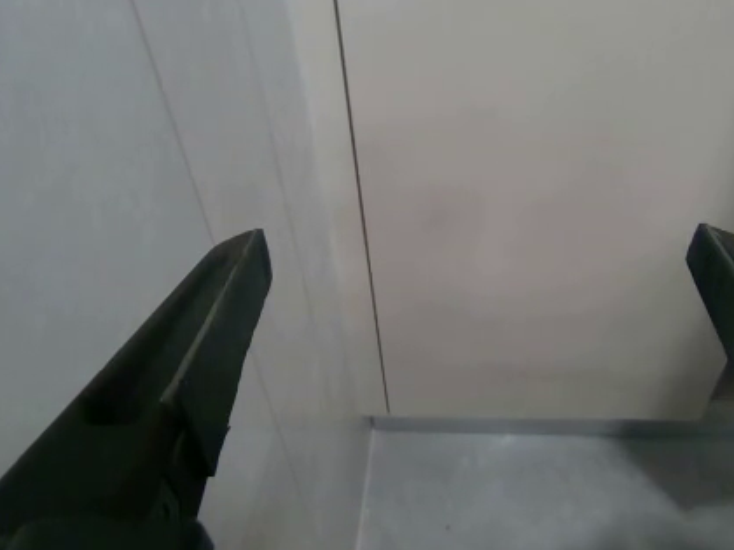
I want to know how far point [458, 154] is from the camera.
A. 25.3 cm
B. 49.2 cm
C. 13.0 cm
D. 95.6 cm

B

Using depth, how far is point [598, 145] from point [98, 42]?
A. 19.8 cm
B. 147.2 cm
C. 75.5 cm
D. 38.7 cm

D

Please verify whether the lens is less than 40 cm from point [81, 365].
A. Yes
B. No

A

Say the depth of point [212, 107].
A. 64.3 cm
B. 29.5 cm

B

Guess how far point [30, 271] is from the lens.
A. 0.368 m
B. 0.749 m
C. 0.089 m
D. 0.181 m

D

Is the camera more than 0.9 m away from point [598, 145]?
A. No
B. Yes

A

